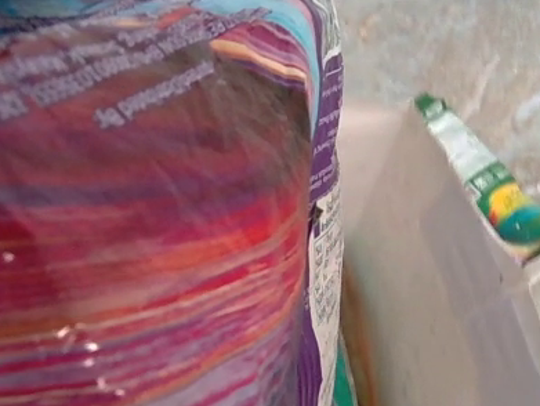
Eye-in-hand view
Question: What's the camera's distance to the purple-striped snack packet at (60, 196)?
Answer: 54 mm.

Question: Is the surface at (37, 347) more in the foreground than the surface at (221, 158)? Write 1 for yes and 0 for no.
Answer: 1

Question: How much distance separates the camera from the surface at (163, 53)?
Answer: 74 mm.

